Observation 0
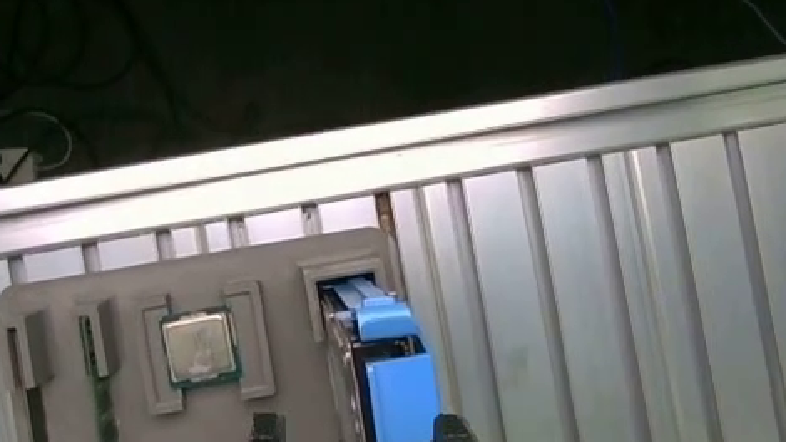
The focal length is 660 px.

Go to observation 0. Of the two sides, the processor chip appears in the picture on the left.
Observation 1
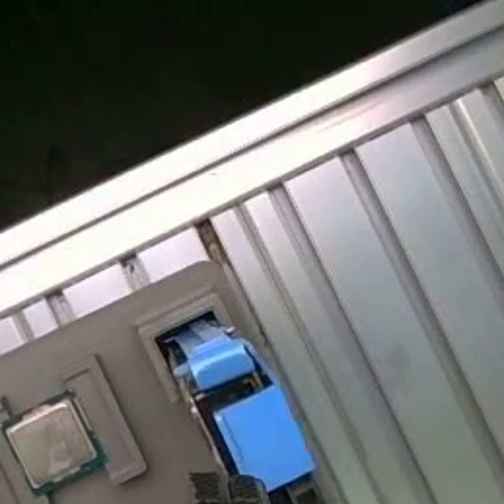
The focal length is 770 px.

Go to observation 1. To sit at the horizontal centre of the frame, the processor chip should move right.
